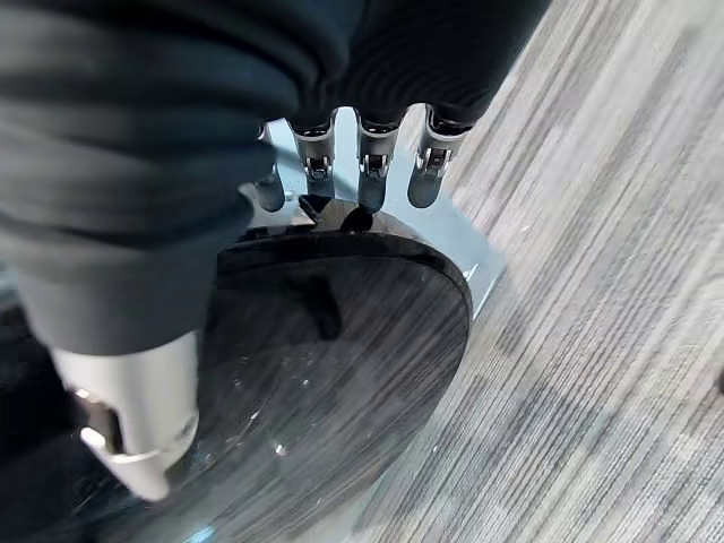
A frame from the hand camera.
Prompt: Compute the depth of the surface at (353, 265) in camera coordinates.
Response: 159 millimetres

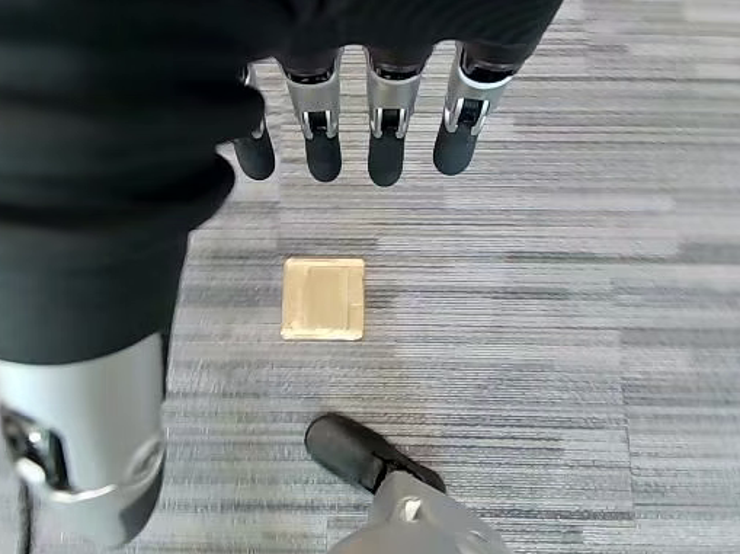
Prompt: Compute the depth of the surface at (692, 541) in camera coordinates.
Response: 584 millimetres

